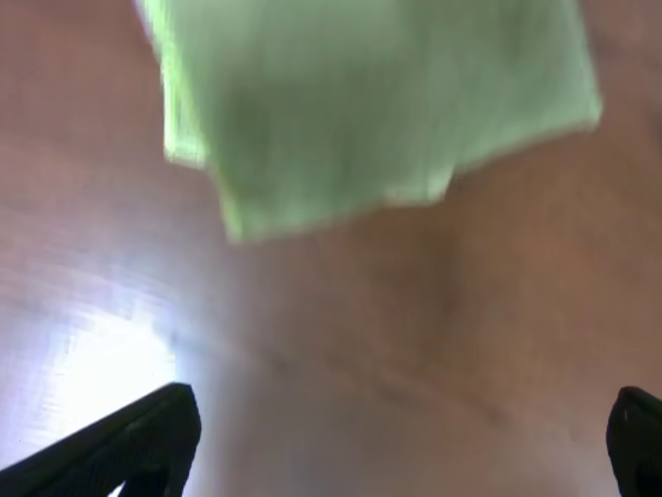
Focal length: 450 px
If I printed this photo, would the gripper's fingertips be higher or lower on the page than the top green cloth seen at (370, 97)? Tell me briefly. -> In the photo, the gripper's fingertips appear lower than the top green cloth seen at (370, 97).
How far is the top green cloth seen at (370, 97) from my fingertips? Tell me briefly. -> Estimated at 0.112 m.
